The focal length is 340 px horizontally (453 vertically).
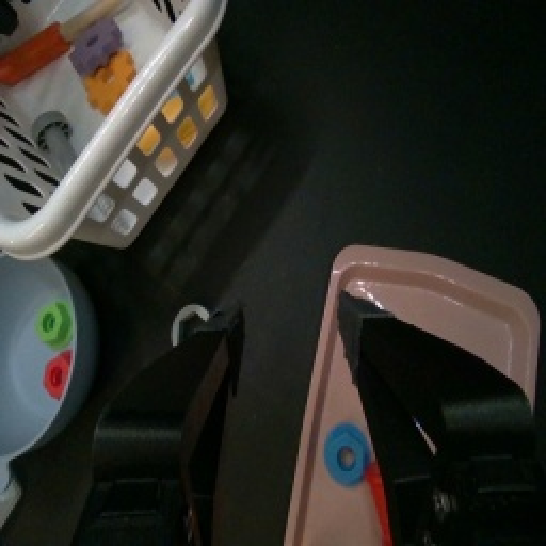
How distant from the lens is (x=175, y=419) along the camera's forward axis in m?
0.072

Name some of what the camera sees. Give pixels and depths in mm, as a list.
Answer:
- pink flat tray (461, 329): 235 mm

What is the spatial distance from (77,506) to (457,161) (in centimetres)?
36.3

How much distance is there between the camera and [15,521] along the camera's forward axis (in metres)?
0.273

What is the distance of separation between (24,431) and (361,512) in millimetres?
269

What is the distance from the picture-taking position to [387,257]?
246 millimetres

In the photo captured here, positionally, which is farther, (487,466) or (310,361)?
(310,361)

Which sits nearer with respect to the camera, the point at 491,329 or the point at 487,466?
the point at 487,466

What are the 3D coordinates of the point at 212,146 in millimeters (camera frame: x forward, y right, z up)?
(302, -57, 85)

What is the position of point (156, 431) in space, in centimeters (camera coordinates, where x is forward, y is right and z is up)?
(7.1, -2.5, -2.5)

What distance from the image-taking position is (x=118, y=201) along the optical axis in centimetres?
24.2

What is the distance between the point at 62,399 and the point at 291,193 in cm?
20.6

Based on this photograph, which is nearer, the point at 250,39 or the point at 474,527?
the point at 474,527

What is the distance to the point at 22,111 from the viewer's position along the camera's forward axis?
1.164 feet

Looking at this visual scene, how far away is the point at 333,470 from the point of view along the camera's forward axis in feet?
0.746

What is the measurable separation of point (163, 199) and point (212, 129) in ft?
0.210

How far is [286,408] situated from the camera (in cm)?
25.0

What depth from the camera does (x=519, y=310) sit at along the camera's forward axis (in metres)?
0.222
